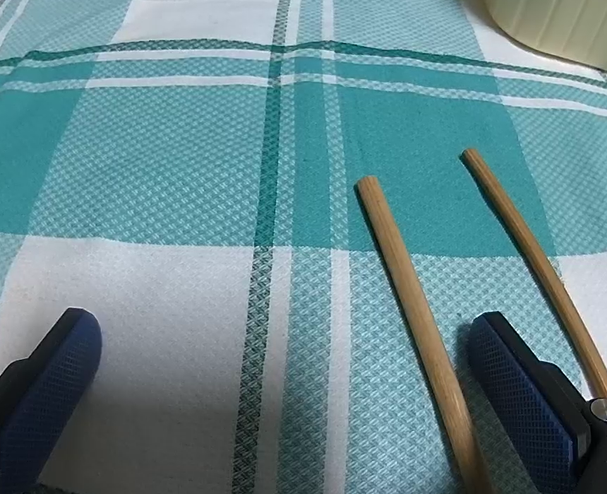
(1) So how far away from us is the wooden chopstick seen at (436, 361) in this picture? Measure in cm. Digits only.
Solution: 10.7
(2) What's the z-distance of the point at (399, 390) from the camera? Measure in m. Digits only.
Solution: 0.106
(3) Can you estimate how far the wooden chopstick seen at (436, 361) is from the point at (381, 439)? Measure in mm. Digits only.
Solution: 24
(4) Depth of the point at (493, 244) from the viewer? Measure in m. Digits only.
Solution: 0.128
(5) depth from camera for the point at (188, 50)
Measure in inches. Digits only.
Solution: 6.5
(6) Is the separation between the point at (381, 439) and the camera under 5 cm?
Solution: no
